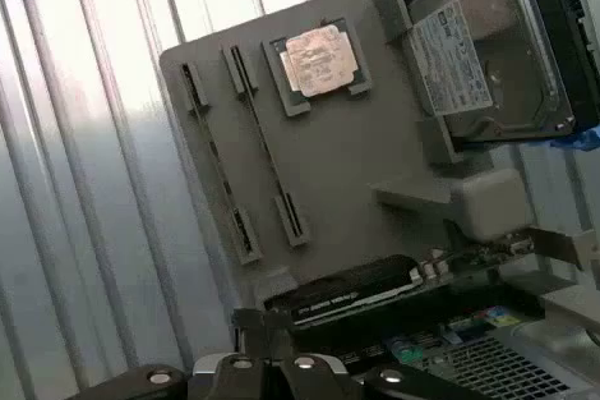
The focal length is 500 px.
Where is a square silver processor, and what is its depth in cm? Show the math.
Pixel: (319, 60)
Edges: (286, 72), (352, 50)
Size in pixels = sqrt((352 - 286)^2 + (72 - 50)^2) = 70 px
Physical size: about 4.8 cm
Depth = focal length * physical size / size in pixels = 500 * 4.8 / 70 = 34.3 cm
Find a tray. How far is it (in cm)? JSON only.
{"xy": [354, 162], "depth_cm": 35.9}
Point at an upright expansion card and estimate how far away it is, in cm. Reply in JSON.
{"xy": [354, 289], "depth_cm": 29.2}
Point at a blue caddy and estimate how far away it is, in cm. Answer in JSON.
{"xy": [483, 49], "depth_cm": 26.0}
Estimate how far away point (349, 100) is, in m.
0.359
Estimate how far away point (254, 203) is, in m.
0.357
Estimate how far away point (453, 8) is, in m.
0.273
